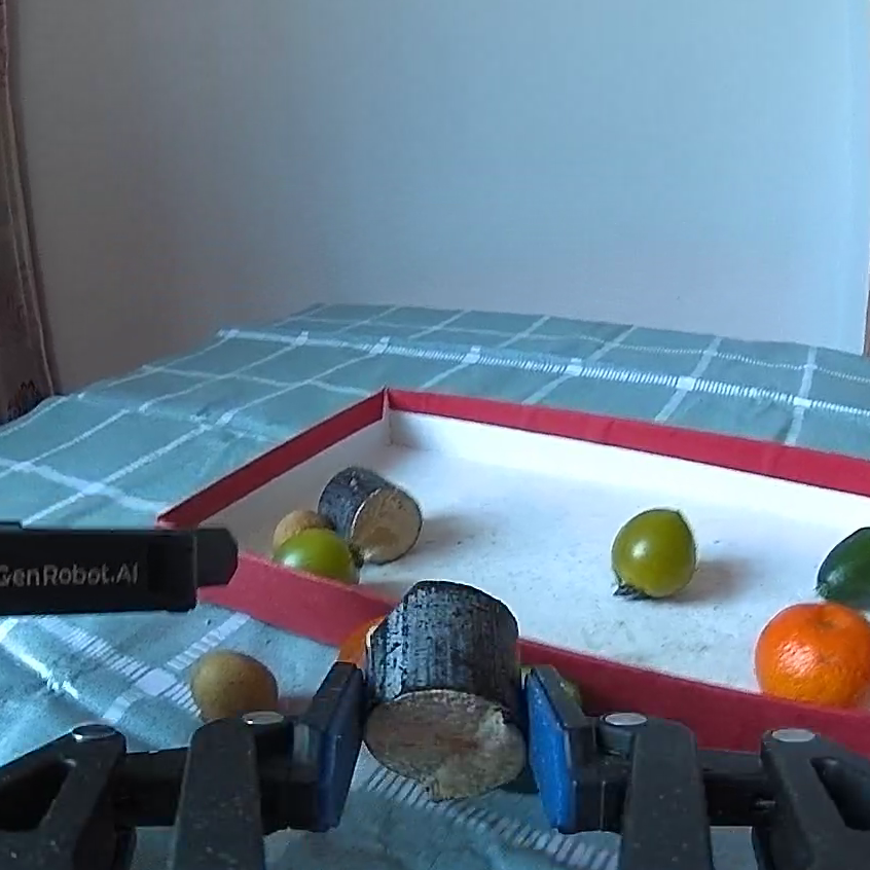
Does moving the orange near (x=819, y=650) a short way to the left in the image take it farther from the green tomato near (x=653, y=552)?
no
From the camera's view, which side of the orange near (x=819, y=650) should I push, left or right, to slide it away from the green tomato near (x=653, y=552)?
left
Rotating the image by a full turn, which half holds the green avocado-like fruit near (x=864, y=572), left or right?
right
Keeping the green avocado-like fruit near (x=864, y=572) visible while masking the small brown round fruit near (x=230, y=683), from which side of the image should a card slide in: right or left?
left
